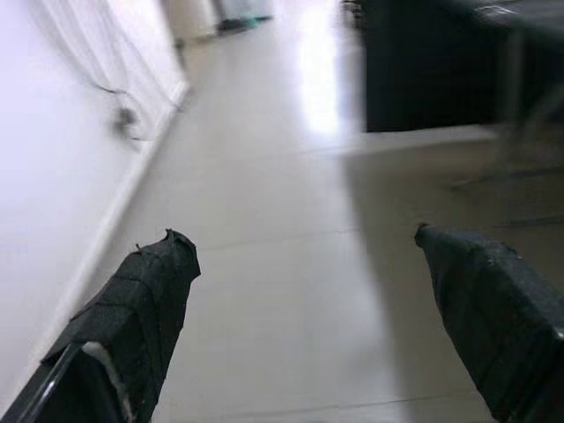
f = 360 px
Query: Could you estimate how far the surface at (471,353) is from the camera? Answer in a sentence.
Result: The estimated depth of the surface at (471,353) from the camera is 8.1 centimeters.
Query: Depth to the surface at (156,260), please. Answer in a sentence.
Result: Looking through the camera, the surface at (156,260) is about 8.1 centimeters away.
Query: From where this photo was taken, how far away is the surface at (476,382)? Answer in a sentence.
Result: Relative to the camera, the surface at (476,382) sits at a depth of 8.0 centimeters.
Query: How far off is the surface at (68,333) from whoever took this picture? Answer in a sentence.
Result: From where the picture was taken, the surface at (68,333) is about 6.3 centimeters away.
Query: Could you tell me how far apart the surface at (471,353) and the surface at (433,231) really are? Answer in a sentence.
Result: The surface at (471,353) and the surface at (433,231) are 3.5 centimeters apart.
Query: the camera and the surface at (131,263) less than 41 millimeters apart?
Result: no
